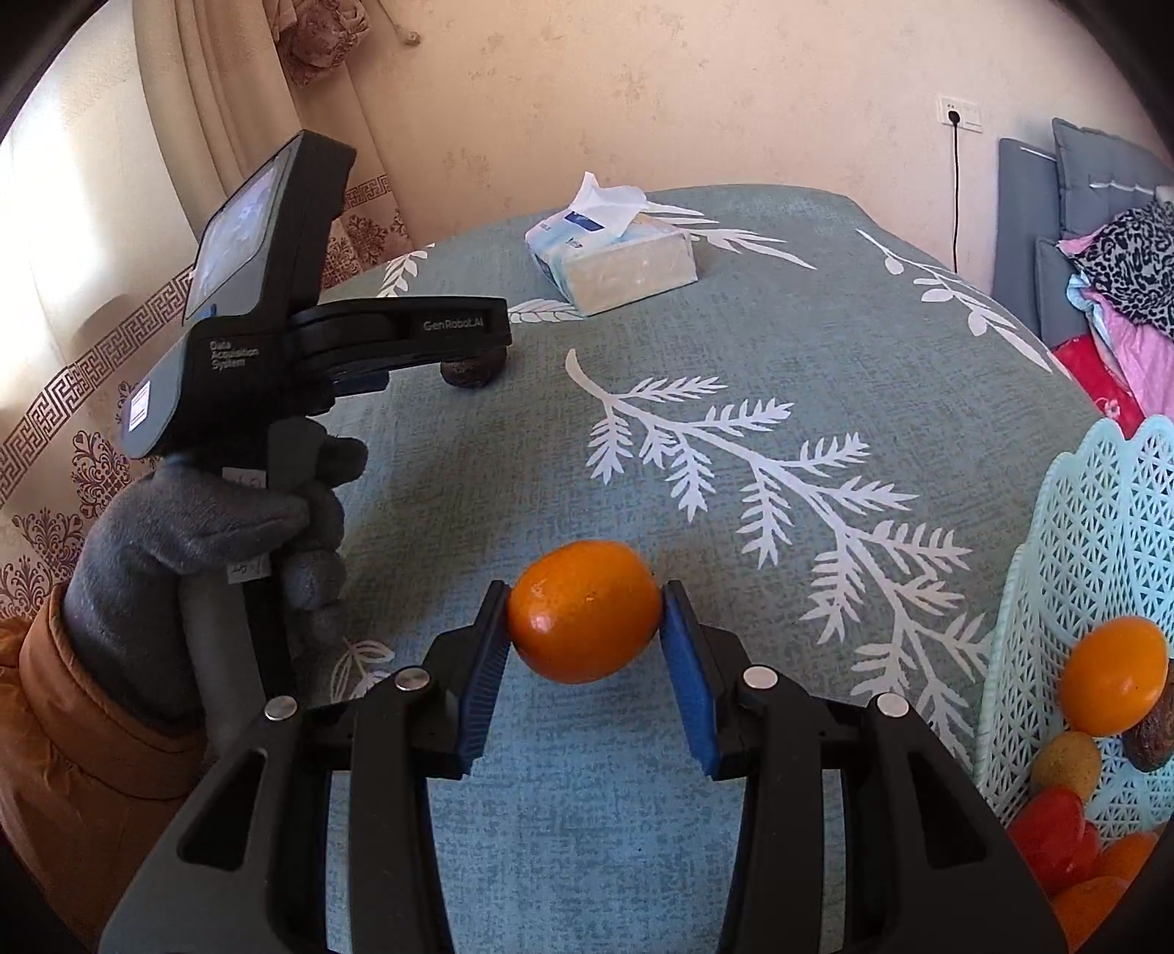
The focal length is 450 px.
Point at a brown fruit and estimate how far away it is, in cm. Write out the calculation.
Location: (474, 370)
Opposite edges: (444, 379), (505, 365)
Size in pixels = sqrt((505 - 444)^2 + (379 - 365)^2) = 63 px
Real size ≈ 3.8 cm
Depth = focal length * real size / size in pixels = 450 * 3.8 / 63 = 27.1 cm
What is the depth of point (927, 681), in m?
0.098
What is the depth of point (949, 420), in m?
0.159
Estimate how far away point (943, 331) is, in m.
0.195
